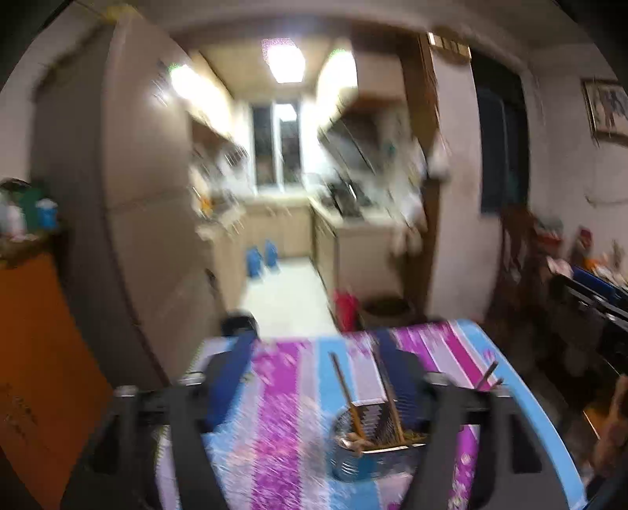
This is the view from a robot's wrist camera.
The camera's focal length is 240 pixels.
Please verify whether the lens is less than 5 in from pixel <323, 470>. No.
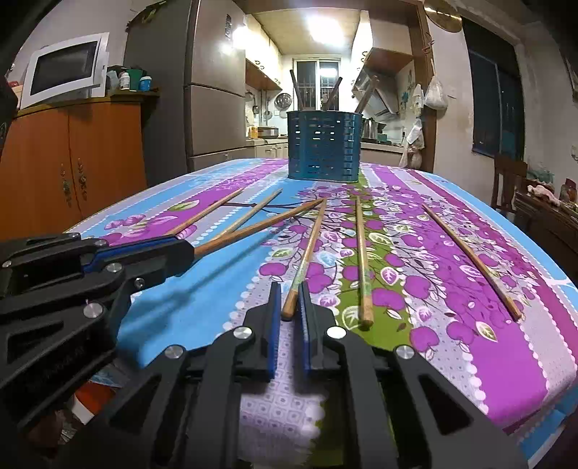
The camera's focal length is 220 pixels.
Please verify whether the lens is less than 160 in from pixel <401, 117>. Yes.
